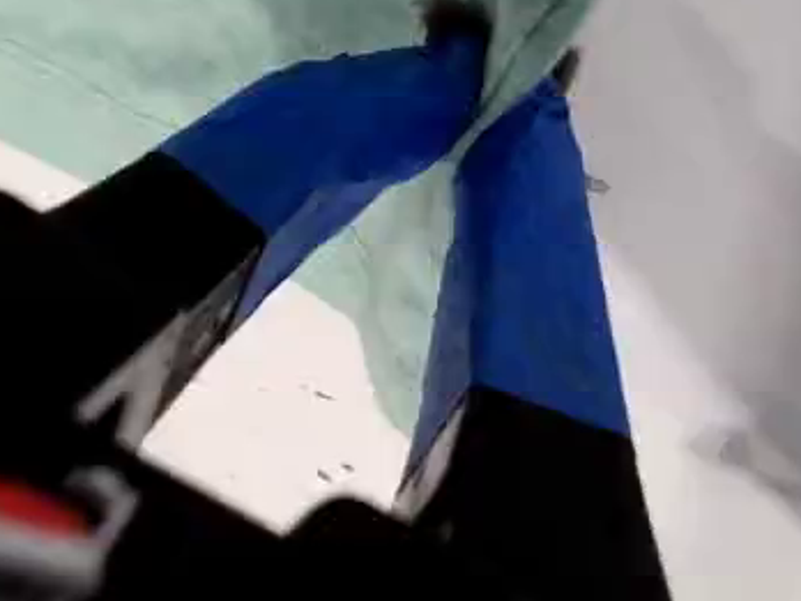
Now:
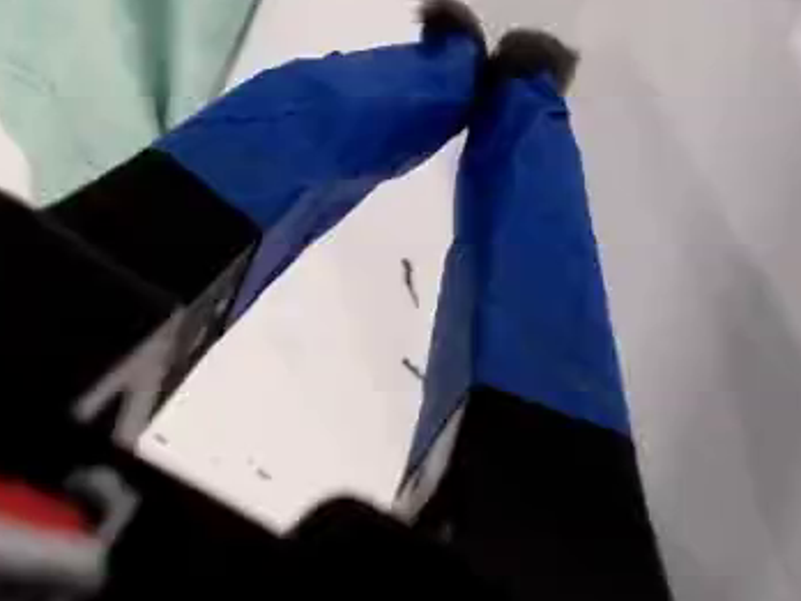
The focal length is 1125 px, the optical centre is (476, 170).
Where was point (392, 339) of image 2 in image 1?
hidden
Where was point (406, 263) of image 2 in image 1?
hidden
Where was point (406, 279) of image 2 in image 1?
hidden
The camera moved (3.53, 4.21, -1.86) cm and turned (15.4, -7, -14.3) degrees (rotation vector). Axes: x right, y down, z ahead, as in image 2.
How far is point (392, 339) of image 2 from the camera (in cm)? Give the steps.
Same point in image 1: hidden, so can't triangulate
Depth ≈ 24.6 cm
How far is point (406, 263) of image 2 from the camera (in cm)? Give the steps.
Same point in image 1: hidden, so can't triangulate
Depth ≈ 23.6 cm
